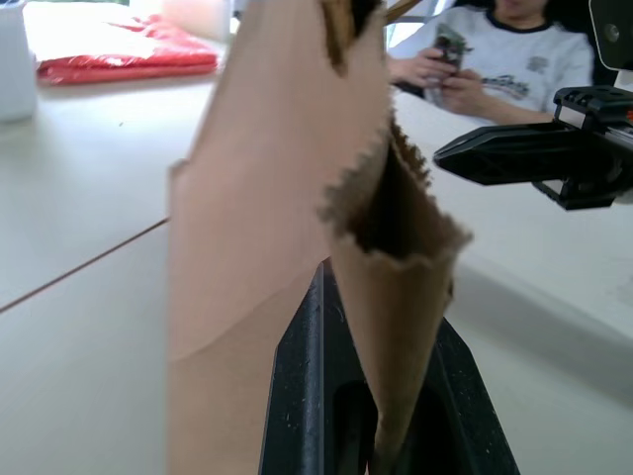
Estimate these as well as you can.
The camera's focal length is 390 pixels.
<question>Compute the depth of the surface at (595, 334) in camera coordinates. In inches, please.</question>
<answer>11.7 in</answer>
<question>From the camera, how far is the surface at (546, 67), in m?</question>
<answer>0.862 m</answer>
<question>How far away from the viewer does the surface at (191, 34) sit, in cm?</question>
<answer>59.7 cm</answer>
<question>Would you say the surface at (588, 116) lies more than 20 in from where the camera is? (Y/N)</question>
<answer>N</answer>
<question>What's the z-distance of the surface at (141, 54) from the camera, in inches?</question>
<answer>17.1 in</answer>
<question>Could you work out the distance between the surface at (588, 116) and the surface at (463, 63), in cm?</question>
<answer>77.5 cm</answer>
